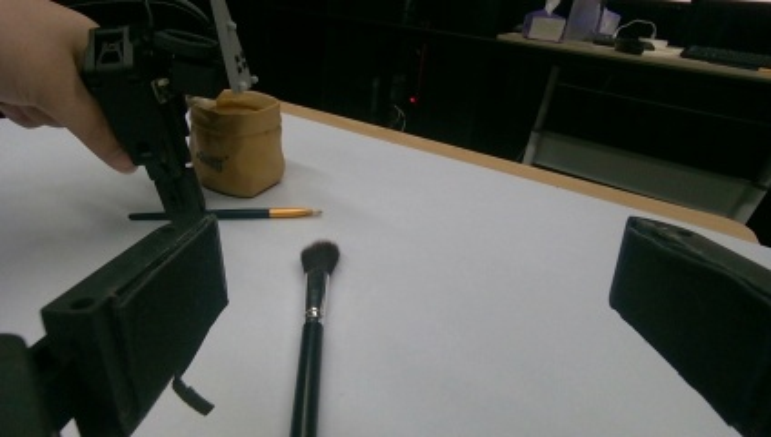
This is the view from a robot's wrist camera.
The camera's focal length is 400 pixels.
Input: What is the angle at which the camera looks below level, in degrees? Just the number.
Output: 31
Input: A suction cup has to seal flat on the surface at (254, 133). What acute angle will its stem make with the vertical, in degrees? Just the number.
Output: 88
